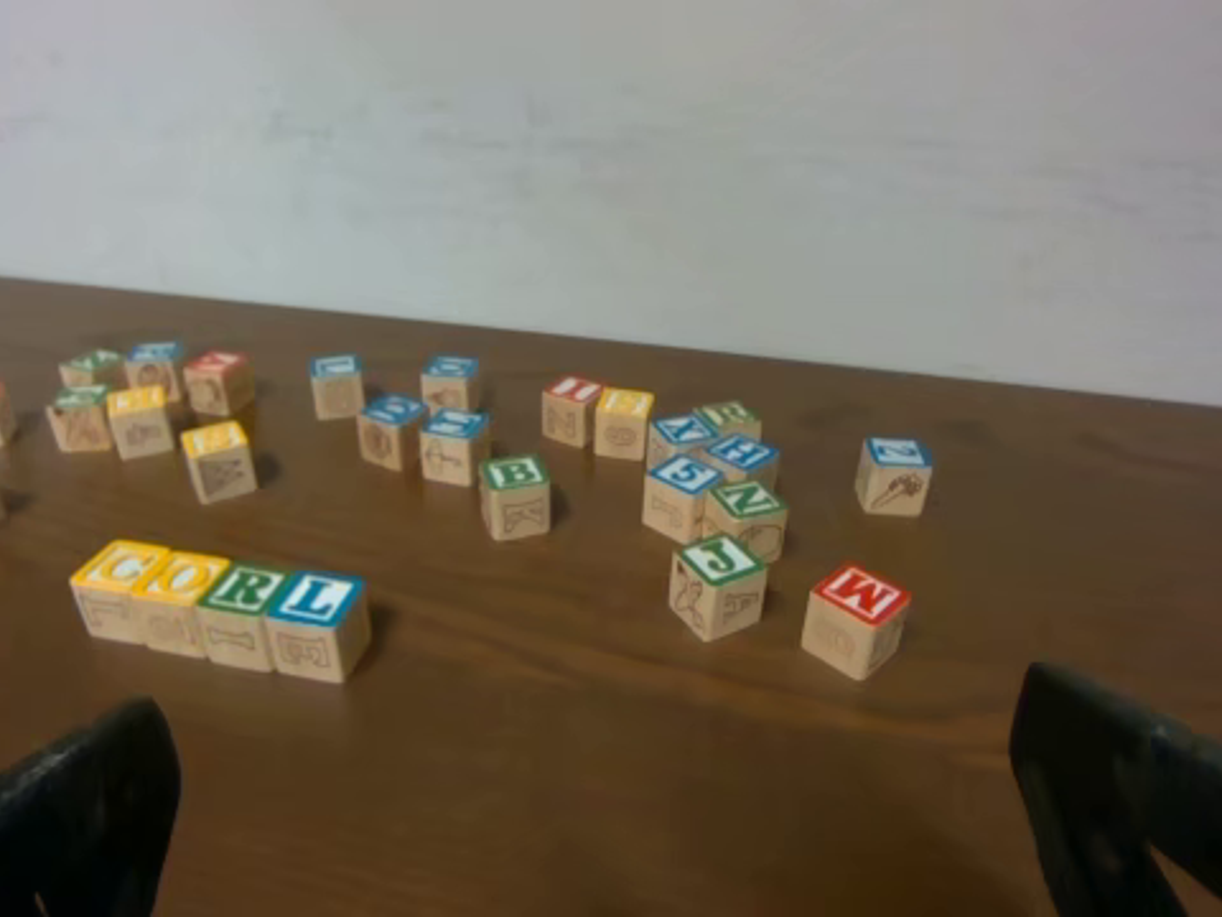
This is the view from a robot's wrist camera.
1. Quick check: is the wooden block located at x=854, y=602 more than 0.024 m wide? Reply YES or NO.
YES.
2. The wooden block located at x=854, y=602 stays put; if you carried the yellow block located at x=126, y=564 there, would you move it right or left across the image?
Right.
